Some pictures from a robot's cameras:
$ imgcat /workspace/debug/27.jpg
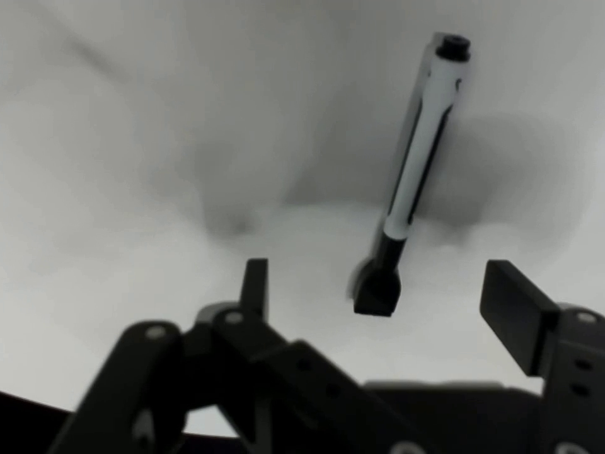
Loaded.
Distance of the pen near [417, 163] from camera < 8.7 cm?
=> No.
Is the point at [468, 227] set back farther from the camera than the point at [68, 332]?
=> No.
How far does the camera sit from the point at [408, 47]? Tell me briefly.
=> About 14.5 cm from the camera.
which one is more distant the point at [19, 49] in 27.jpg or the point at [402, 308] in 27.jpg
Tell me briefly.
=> The farther one is the point at [402, 308] in 27.jpg.
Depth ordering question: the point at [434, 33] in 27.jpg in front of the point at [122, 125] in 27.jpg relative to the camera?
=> Yes.
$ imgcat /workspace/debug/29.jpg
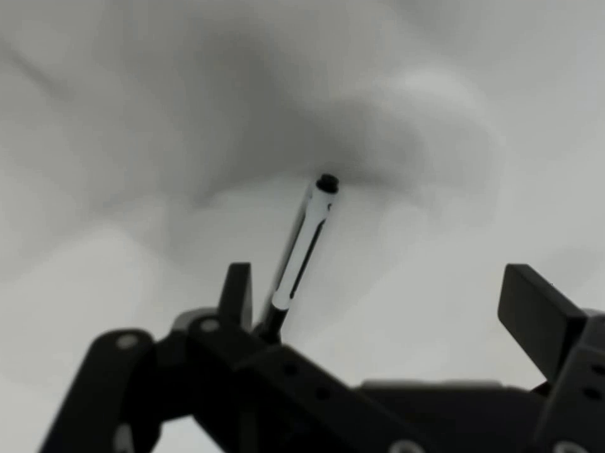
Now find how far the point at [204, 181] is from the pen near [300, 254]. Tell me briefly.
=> Just about 5.9 cm.
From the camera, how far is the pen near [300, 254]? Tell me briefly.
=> Depth: 22.7 cm.
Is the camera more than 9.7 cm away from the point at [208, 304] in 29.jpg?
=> Yes.
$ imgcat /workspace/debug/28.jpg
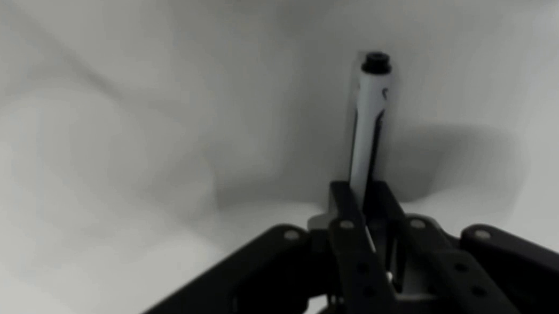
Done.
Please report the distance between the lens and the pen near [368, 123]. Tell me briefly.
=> 14.6 cm or so.
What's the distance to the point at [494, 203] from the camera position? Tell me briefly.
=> Roughly 17.2 cm from the viewpoint.
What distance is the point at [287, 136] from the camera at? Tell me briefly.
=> It's roughly 15.6 cm from the lens.
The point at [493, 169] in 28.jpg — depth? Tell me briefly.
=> It's roughly 16.3 cm from the lens.
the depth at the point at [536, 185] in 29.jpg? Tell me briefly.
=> Somewhere near 22.0 cm.
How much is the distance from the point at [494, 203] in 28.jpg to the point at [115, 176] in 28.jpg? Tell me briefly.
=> Just about 16.6 cm.
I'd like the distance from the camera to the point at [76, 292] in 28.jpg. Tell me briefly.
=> That's 21.3 cm.
